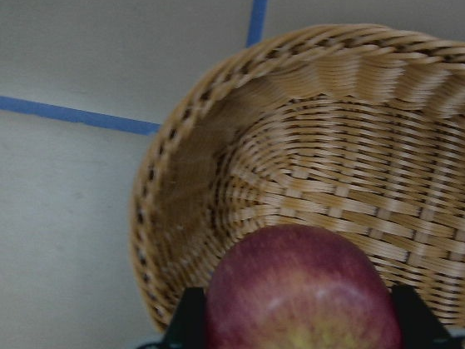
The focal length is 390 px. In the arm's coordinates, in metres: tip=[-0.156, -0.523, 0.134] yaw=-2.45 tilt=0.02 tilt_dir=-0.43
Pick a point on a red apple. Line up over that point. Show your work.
Red apple: pixel (296, 295)
Where the gripper would land: (286, 226)
Offset right in the image ≈ -0.002 m
Offset up in the image ≈ 0.021 m, ignoring height (the point only appears below the landing spot because of the viewpoint)
Image right, in the arm's axes = (cos(yaw), sin(yaw)) = (cos(-2.45), sin(-2.45)) = (-0.770, -0.638)
Image up, in the arm's axes = (-sin(yaw), cos(yaw)) = (0.638, -0.770)
Move = offset right × image right + offset up × image up = -0.002 × (-0.770, -0.638) + 0.021 × (0.638, -0.770) = (0.015, -0.015) m
Target = tip + move = (-0.156, -0.523) + (0.015, -0.015) = (-0.141, -0.538) m
Length of the move = √(0.015² + (-0.015)²) = 0.021 m
Lined up already (within 0.02 m)? 0.021 ≥ 0.02, so no
